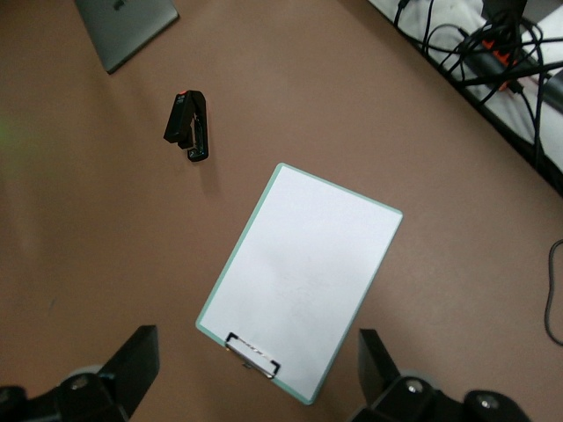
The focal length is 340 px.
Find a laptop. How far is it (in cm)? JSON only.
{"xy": [120, 25], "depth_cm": 78.9}
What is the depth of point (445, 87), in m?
0.526
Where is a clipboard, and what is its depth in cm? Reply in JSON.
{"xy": [282, 305], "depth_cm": 52.1}
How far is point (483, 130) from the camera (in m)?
0.493
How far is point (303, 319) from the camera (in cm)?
50.7
